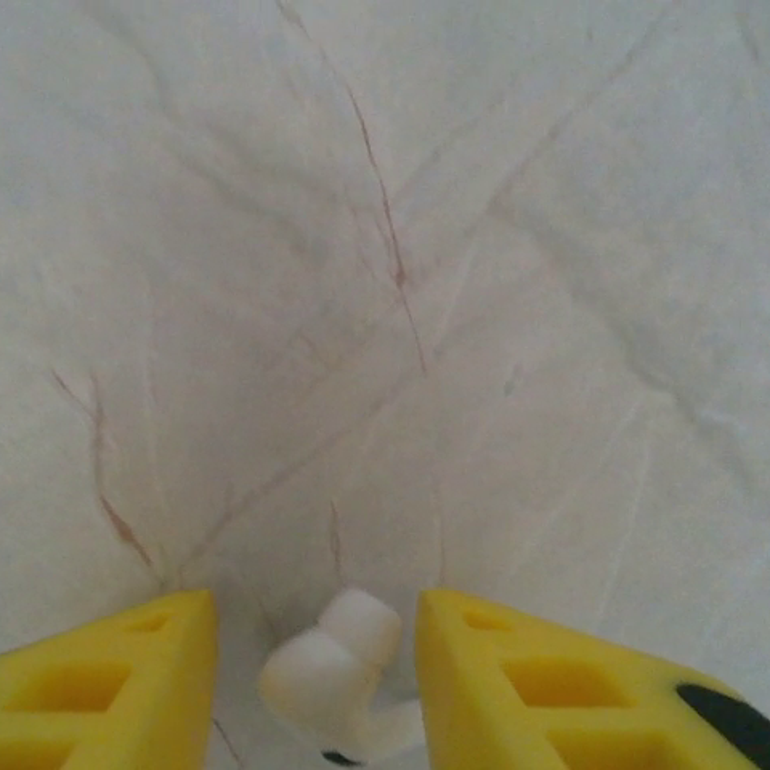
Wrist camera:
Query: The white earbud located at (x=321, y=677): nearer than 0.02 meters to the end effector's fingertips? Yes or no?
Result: yes
